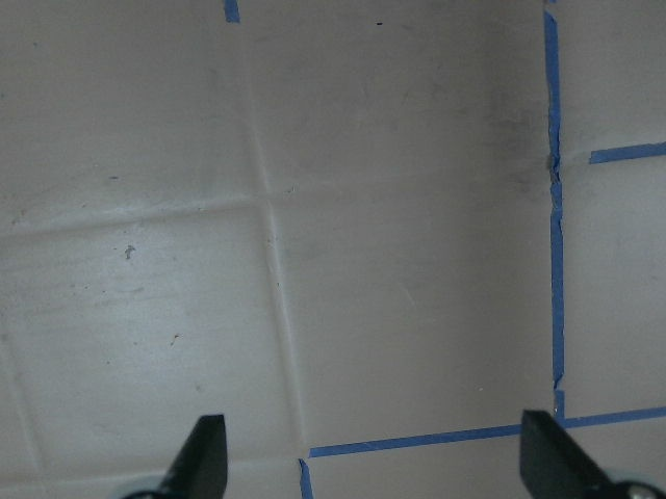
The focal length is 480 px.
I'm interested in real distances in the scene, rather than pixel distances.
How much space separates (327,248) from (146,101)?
18.7 cm

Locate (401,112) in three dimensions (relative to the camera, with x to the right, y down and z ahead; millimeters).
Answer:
(53, -109, 386)

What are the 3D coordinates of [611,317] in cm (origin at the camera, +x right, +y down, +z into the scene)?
(24.2, 6.0, 42.4)

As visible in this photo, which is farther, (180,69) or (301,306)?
(301,306)

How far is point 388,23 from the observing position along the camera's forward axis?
1.216 feet

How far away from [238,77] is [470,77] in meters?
0.182

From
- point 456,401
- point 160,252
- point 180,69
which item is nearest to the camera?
point 180,69

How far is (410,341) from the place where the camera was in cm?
42.9

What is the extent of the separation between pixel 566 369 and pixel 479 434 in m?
0.099

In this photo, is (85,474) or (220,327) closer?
(220,327)

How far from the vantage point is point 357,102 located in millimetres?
384

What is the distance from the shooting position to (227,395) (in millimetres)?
440

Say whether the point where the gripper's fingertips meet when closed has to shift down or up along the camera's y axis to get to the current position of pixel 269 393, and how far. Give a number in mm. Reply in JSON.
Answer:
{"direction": "down", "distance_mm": 73}

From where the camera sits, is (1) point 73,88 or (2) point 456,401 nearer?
(1) point 73,88

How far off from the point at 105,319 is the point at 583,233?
41.7 centimetres

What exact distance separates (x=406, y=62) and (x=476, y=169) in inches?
4.01

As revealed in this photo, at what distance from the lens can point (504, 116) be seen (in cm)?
38.6

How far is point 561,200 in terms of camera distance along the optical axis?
1.315 ft

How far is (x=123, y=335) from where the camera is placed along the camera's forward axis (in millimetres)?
427

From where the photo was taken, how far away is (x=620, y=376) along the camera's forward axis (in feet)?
1.433

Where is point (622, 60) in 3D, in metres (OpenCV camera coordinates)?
(0.225, -0.148, 0.377)

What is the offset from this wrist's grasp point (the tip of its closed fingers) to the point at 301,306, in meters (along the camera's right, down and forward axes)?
(-0.041, -0.008, 0.261)

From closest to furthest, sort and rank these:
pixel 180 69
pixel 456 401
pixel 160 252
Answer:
pixel 180 69, pixel 160 252, pixel 456 401

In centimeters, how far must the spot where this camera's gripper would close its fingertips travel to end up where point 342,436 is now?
31.2

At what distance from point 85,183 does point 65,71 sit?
88 millimetres

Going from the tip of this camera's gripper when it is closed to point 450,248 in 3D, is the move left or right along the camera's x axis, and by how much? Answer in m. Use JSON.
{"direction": "right", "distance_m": 0.086}

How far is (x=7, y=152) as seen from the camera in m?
0.391
